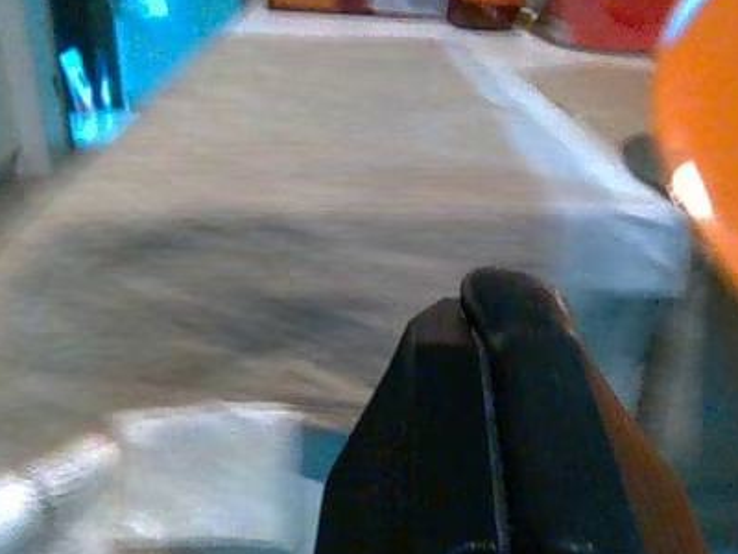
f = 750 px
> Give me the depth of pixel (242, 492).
294 mm.
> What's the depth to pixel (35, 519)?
271 mm.
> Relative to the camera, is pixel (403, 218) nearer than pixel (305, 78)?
Yes.
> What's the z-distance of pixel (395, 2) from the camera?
643 mm.
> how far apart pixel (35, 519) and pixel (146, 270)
96 mm.
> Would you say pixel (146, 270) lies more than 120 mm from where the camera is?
Yes.
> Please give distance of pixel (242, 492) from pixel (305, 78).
229 mm.
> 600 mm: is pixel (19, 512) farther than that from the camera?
No.
